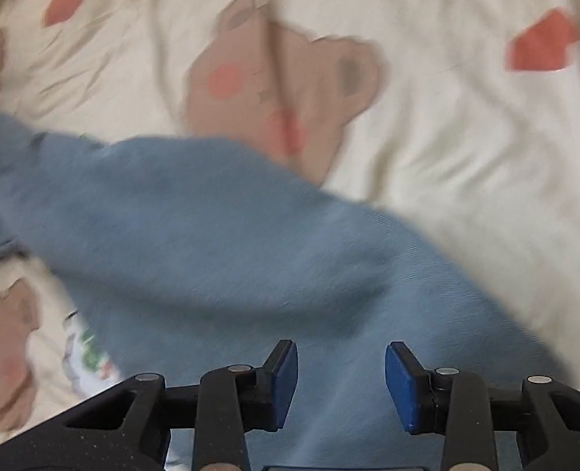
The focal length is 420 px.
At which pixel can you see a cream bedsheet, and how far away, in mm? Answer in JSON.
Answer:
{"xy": [525, 150], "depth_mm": 253}

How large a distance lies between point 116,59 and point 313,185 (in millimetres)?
293

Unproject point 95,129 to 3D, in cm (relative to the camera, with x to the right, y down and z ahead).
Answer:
(-20.5, -11.0, 40.1)

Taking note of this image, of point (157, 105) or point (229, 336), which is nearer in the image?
point (229, 336)

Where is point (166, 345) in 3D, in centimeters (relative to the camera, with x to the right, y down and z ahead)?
(-9.4, 8.1, 30.3)

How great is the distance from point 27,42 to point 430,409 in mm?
629

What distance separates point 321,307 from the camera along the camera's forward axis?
10.46 inches

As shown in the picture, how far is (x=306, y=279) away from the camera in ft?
0.888

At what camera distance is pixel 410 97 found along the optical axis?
292 mm

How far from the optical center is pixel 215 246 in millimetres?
304

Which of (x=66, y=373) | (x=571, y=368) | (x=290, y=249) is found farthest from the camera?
(x=66, y=373)

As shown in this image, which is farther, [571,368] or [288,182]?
[288,182]

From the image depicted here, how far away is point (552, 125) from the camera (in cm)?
24.8

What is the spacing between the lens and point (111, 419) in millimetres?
77

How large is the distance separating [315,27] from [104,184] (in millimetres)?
229

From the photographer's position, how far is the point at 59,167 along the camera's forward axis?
1.235 ft

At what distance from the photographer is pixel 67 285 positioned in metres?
0.347

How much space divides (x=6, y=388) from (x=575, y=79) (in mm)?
611
